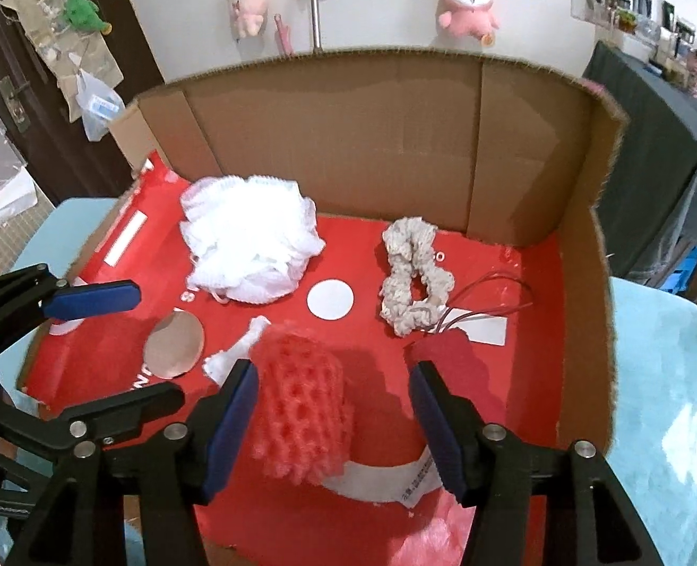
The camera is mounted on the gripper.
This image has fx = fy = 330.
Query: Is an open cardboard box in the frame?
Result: Yes
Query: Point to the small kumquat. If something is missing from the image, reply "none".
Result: none
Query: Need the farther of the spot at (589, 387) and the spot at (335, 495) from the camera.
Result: The spot at (335, 495)
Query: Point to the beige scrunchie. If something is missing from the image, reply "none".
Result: (410, 274)
